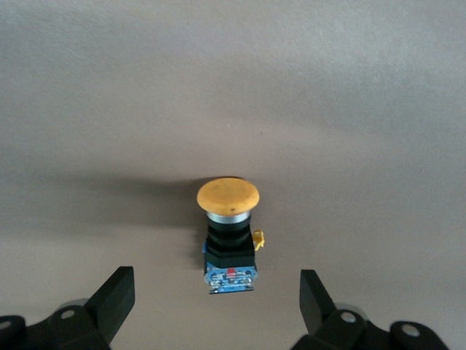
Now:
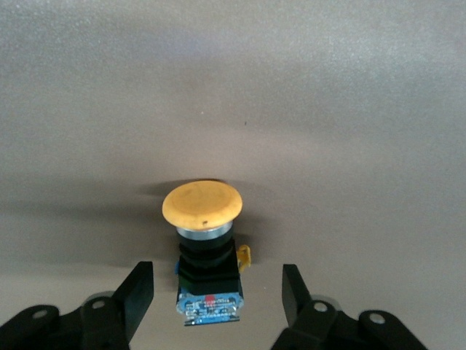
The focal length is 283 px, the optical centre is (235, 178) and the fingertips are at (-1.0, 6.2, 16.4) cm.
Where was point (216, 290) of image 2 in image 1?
[236, 264]
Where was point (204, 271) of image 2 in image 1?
[228, 249]
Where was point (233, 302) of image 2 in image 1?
[249, 274]
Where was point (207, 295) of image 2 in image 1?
[229, 268]
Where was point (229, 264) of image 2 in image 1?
[248, 244]
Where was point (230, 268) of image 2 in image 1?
[248, 247]
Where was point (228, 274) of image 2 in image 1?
[246, 252]
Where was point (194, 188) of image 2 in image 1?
[221, 184]
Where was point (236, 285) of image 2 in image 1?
[252, 261]
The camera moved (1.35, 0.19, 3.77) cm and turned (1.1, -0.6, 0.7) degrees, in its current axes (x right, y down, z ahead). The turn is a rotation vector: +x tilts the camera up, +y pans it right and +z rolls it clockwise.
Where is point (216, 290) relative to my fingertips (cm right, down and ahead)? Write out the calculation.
Same point in image 1: (236, 264)
Lens distortion: small
With the camera's turn undone = (236, 264) rotated by (-1.1, 0.6, -0.7) degrees = (240, 270)
Disparity in x = 240 − 216 = 24 px
Pixels from centre = 240 − 235 = 5 px
Depth = (focal length × move right − pixels from centre × move ahead) ÷ disparity = (283 × 1.35 − 5 × 3.77) ÷ 24 = (382.05 − 18.85) ÷ 24 = 363.2 ÷ 24 = 15.1 cm
Right of the camera = (x − centre x) × depth ÷ focal length = (216 − 235) × 15.1 ÷ 283 = -1.0 cm
Down from the camera = (y − centre y) × depth ÷ focal length = (290 − 178) × 15.1 ÷ 283 = 6.0 cm
From the fingertips = (right, down, depth) − fingertips = (-1.0, 6.0, 15.1) − (-1.0, 6.2, 16.4) = (0.0, -0.2, -1.3) cm
Would closing now pinch that exact spot? yes
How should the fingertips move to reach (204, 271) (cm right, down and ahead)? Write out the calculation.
Same point in image 1: (228, 249)
Lens distortion: small
With the camera's turn undone = (228, 249) rotated by (-1.1, 0.6, -0.7) degrees = (232, 255)
Disparity in x = 232 − 204 = 28 px
Pixels from centre = 232 − 235 = -3 px
Depth = (focal length × move right − pixels from centre × move ahead) ÷ disparity = (283 × 1.35 − (-3) × 3.77) ÷ 28 = (382.05 − (-11.31)) ÷ 28 = 393.36 ÷ 28 = 14.0 cm
Right of the camera = (x − centre x) × depth ÷ focal length = (204 − 235) × 14.0 ÷ 283 = -1.5 cm
Down from the camera = (y − centre y) × depth ÷ focal length = (271 − 178) × 14.0 ÷ 283 = 4.6 cm
From the fingertips = (right, down, depth) − fingertips = (-1.5, 4.6, 14.0) − (-1.0, 6.2, 16.4) = (-0.5, -1.6, -2.4) cm
Would closing now pinch that exact spot? no
